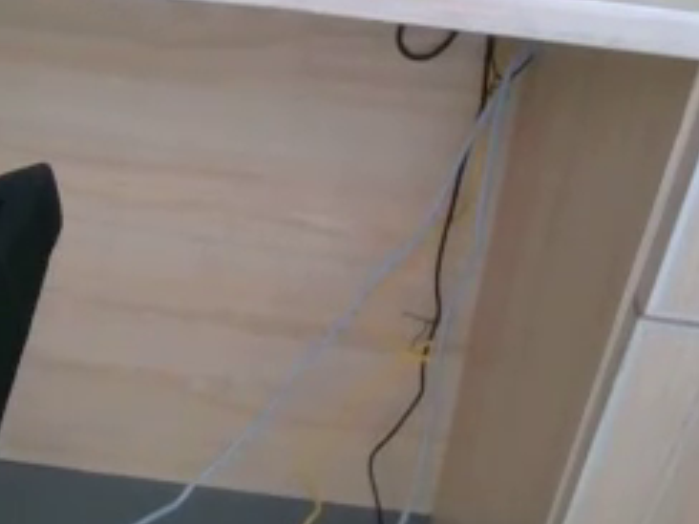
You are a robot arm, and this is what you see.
What's the as-the-crow-flies distance from point x=557, y=270 to point x=193, y=430? (Unit: centimetres) Number only. 75.3
Point x=620, y=67 — depth? (Unit: centimetres) Number only. 49.7
Need depth of point x=12, y=224 from the camera. (Unit: centimetres) Number only. 11.4
